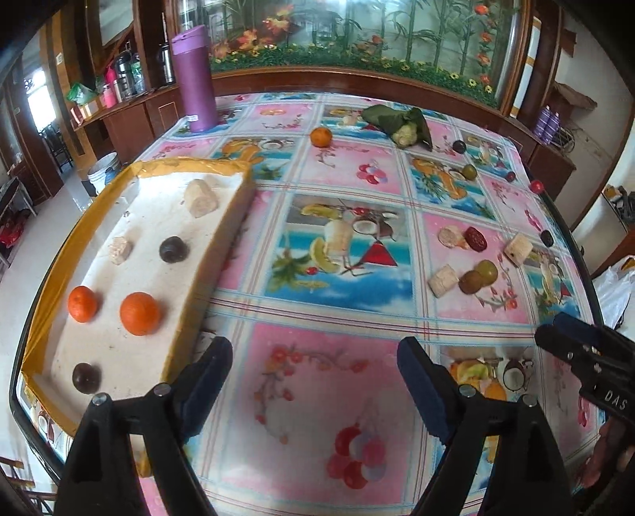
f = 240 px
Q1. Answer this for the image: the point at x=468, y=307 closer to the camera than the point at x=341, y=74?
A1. Yes

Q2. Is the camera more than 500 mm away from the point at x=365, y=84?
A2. Yes

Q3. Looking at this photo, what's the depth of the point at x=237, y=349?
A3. ~165 mm

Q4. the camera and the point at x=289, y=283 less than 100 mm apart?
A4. No

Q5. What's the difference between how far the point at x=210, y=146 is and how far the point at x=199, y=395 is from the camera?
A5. ~259 mm

